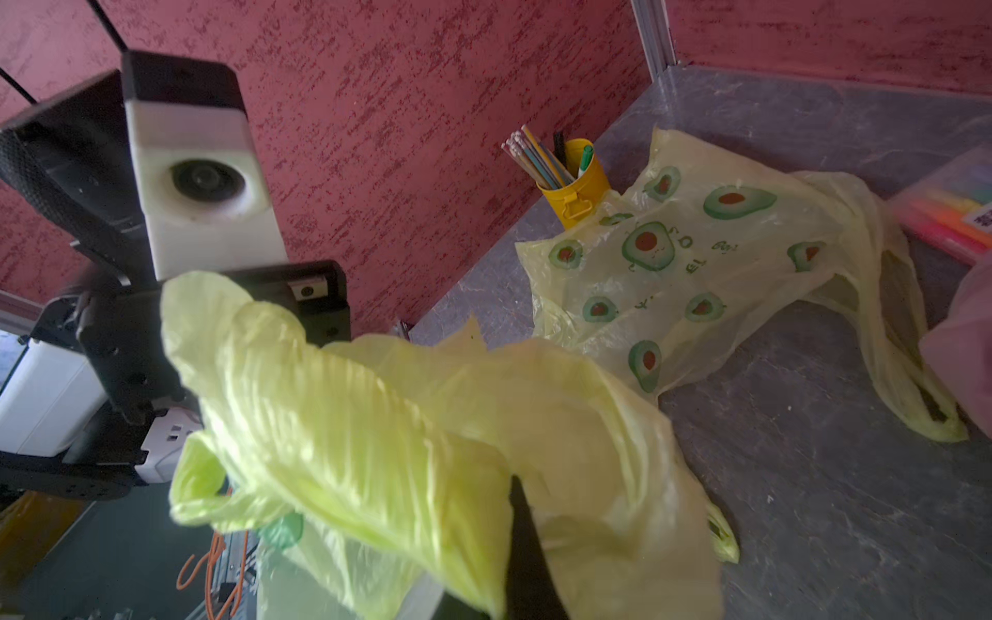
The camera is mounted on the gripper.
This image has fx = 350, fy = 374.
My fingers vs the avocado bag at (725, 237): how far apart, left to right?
0.275 meters right, more or less.

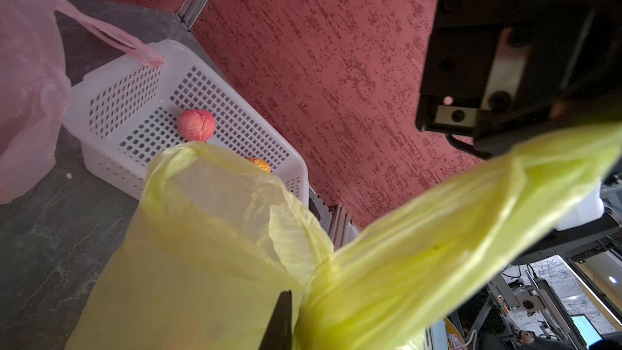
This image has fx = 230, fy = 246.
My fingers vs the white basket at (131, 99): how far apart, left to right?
0.254 meters left, more or less.

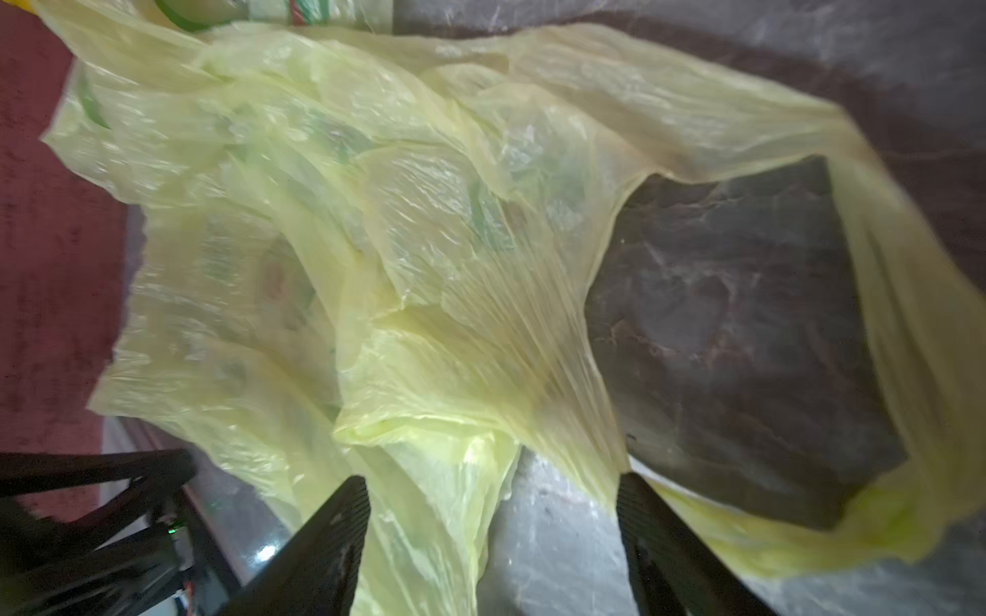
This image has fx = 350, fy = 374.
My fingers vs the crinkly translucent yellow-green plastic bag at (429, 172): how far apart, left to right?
0.024 meters left, more or less.

